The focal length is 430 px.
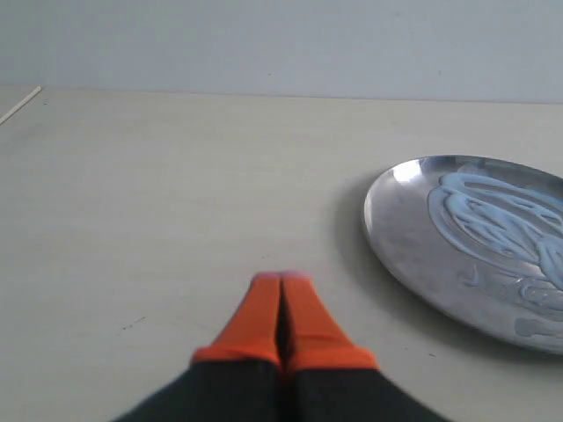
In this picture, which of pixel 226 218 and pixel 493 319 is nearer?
pixel 493 319

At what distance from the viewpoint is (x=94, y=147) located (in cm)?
49.0

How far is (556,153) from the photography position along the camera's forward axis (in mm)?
526

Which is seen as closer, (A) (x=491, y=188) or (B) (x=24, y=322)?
(B) (x=24, y=322)

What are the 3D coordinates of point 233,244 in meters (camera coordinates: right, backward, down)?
(-0.039, -0.368, 0.046)

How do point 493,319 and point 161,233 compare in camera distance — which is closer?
point 493,319

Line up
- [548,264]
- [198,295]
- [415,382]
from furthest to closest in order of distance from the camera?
[548,264] > [198,295] > [415,382]

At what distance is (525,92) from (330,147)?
13.38 inches

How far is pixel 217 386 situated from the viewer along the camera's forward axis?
67 mm

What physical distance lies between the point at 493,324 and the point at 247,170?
0.897 feet

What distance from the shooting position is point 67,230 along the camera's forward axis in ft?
1.221

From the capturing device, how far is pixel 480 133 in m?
0.562

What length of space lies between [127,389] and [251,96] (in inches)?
18.09

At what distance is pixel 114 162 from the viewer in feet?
1.536

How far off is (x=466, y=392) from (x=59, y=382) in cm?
24.6

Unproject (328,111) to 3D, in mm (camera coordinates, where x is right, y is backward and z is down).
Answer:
(68, -605, -112)

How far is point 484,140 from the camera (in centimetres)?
54.7

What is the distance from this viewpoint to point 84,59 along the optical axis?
0.607 meters

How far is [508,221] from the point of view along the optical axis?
405 millimetres

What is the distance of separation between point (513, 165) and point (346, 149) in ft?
0.577

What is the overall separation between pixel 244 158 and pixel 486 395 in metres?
0.319

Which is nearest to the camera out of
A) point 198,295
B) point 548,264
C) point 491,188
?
point 198,295

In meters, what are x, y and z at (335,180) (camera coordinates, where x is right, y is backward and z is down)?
(0.059, -0.457, -0.011)
